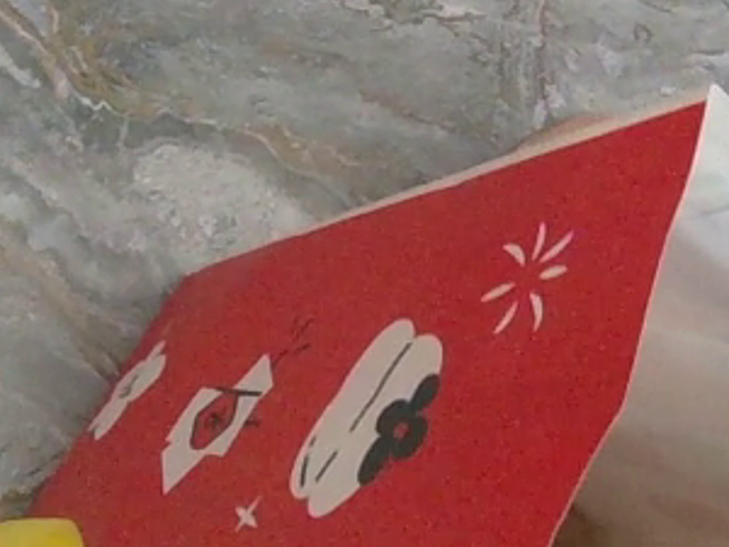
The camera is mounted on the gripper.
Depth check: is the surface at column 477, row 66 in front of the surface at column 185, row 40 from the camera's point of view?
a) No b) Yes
a) No
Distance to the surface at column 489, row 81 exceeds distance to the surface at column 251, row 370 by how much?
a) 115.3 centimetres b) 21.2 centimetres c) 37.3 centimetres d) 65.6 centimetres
b) 21.2 centimetres
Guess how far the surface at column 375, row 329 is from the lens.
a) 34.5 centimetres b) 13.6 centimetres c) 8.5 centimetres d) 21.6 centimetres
d) 21.6 centimetres
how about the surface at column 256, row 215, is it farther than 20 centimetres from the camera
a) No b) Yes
b) Yes
